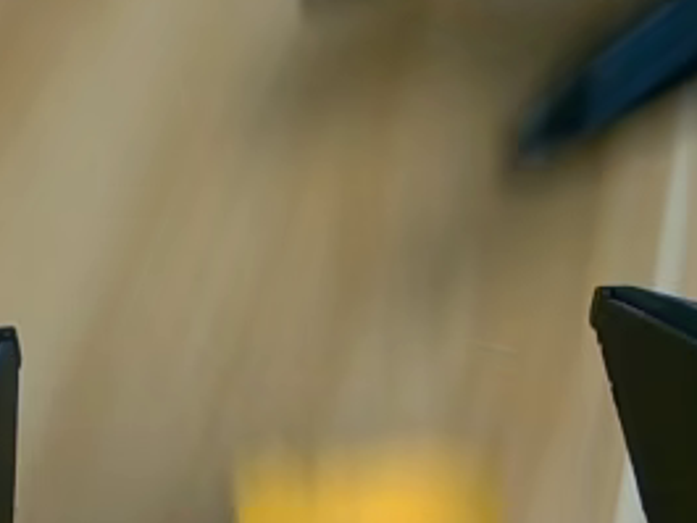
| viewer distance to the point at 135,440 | 28 cm |
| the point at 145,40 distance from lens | 35 cm |
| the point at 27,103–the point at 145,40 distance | 5 cm |
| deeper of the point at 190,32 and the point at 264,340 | the point at 190,32 |
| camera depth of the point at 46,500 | 27 cm |
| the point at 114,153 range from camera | 33 cm |
